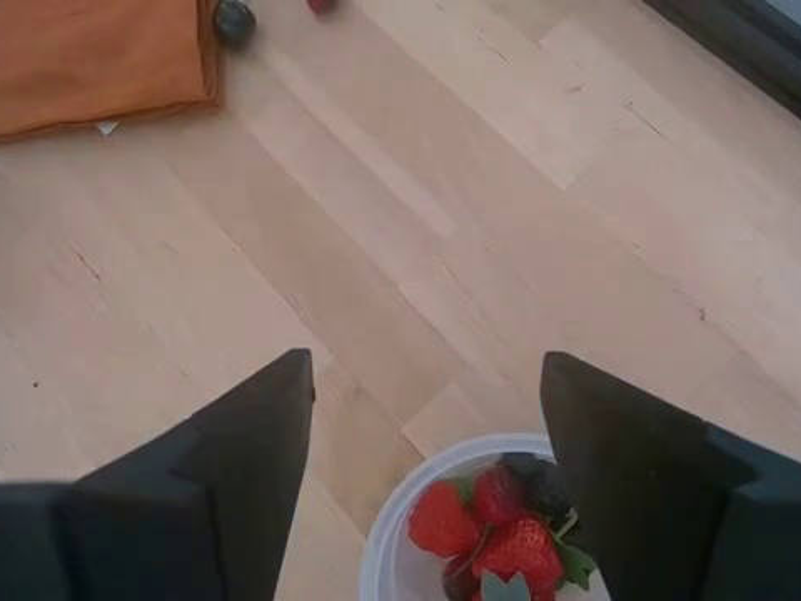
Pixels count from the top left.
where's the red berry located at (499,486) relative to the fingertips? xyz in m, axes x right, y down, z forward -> (0.036, 0.054, 0.098)
